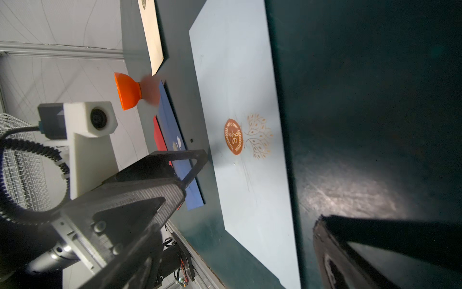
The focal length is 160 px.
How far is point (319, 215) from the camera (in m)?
0.094
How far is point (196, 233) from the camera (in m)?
0.313
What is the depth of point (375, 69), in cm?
6.3
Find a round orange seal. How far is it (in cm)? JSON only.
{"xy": [233, 133], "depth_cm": 14.8}
